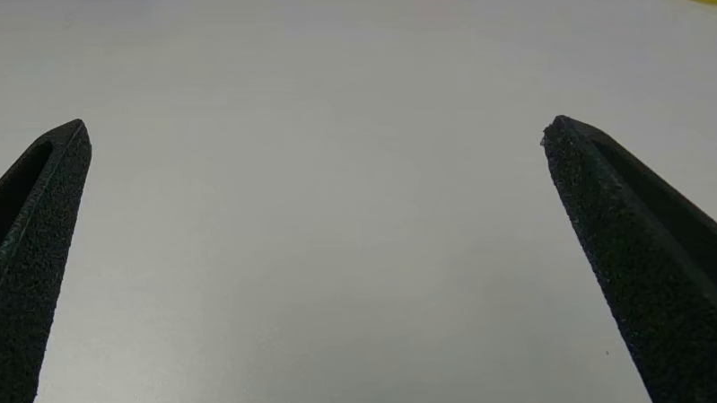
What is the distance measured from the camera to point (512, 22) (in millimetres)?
419

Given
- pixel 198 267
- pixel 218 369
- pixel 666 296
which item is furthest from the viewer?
pixel 198 267

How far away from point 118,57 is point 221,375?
247 mm

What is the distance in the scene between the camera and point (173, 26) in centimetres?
40.3

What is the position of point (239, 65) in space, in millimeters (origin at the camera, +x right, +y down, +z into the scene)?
(-79, -90, 371)

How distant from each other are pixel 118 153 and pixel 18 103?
3.56 inches

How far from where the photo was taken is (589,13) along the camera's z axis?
0.433m

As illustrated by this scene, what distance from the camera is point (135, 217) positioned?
27.9 centimetres

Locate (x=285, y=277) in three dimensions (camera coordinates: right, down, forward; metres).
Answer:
(-0.033, 0.034, 0.261)

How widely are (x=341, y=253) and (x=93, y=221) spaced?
0.124 metres

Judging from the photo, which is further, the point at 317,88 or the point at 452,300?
the point at 317,88

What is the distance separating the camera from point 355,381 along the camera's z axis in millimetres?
231

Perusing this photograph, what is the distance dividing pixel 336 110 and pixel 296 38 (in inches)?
3.34

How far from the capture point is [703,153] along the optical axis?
1.090ft

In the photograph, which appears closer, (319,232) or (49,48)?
(319,232)

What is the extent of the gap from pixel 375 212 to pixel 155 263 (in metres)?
0.108

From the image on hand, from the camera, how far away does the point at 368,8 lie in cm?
42.8

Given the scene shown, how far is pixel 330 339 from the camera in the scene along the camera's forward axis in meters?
0.242

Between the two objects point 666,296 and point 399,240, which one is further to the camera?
point 399,240

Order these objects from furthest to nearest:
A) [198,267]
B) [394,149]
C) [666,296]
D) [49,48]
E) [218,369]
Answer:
[49,48], [394,149], [198,267], [218,369], [666,296]

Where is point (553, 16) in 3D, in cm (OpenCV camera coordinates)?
(13.8, -13.3, 42.7)

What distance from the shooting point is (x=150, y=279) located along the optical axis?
0.256 m
